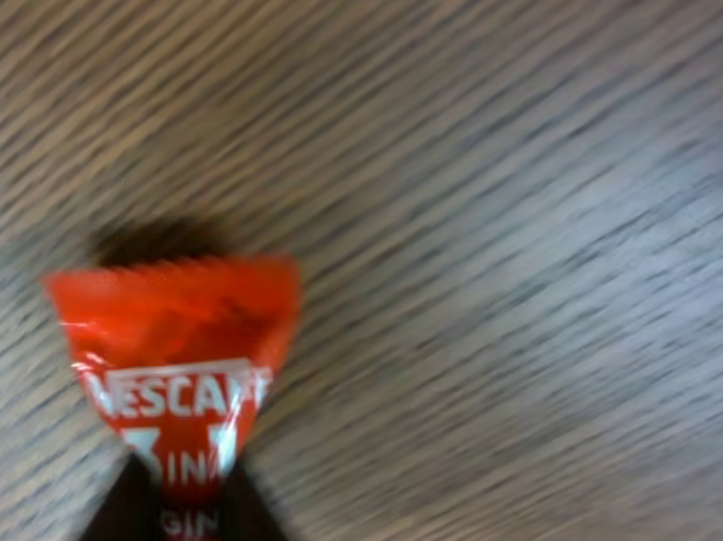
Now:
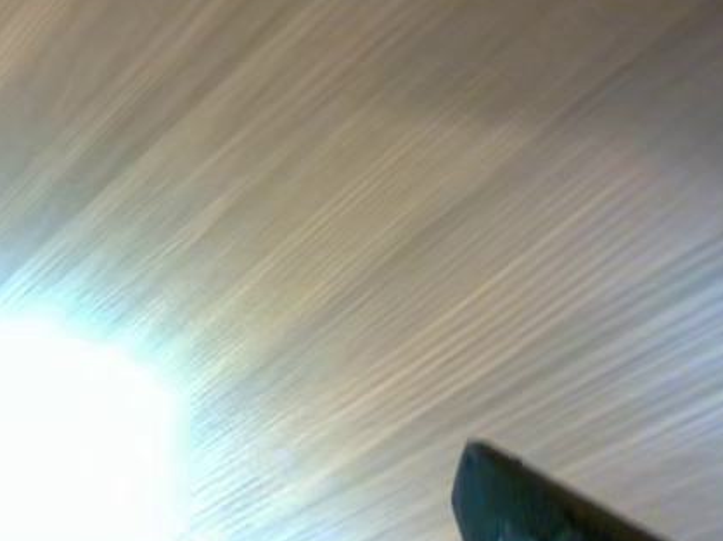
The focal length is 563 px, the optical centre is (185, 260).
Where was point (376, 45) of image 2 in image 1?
out of view
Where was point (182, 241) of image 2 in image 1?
out of view
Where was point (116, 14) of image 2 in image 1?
out of view
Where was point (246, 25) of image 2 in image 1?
out of view
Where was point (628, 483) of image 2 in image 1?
out of view
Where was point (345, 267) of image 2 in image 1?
out of view
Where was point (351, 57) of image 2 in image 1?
out of view
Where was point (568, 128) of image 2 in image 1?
out of view
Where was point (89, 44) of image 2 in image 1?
out of view
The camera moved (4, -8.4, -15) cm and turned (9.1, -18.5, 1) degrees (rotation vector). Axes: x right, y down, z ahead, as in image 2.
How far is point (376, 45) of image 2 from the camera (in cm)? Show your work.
In image 1: out of view, so can't triangulate
Estimated depth ≈ 18.1 cm
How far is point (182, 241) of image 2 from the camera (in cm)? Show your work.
In image 1: out of view, so can't triangulate
Estimated depth ≈ 21.0 cm
